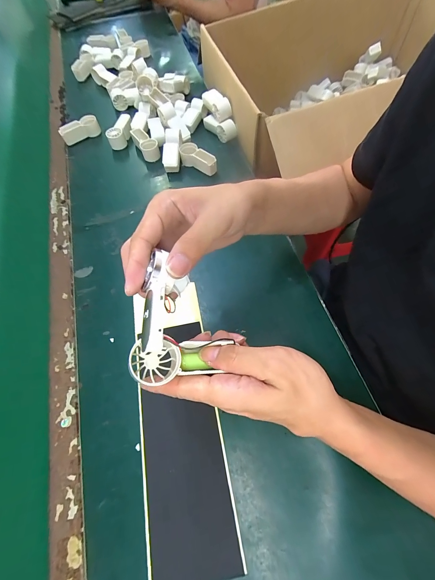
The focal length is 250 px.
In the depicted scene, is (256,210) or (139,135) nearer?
(256,210)

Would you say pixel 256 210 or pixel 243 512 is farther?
pixel 243 512

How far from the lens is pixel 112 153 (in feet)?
2.070

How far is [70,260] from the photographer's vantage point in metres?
0.483

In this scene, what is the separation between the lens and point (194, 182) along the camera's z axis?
1.848ft

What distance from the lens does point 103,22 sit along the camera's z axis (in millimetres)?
1061

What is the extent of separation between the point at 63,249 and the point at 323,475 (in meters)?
0.557

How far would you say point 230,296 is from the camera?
1.418ft

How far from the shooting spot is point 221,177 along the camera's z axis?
564 millimetres

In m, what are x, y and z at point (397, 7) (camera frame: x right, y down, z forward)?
(0.525, -0.821, 0.748)

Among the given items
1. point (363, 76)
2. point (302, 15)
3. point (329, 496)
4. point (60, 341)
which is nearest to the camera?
point (329, 496)

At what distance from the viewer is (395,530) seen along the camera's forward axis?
0.919ft

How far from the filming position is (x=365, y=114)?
48.5 cm

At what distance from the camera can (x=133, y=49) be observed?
81.0 centimetres

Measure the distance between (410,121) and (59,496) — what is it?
566mm

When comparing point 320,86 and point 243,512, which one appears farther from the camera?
point 320,86

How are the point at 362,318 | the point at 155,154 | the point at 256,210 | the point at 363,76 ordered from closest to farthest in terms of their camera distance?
the point at 256,210 → the point at 362,318 → the point at 155,154 → the point at 363,76

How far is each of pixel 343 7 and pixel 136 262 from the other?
1.084 meters

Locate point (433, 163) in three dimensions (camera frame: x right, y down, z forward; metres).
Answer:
(0.198, -0.115, 0.233)

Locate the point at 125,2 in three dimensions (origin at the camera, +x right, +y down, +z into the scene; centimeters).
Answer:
(-40.5, -125.8, 113.7)

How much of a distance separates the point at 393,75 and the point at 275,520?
1.171 metres

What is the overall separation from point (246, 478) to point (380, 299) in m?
0.287

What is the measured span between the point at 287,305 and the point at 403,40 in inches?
39.27
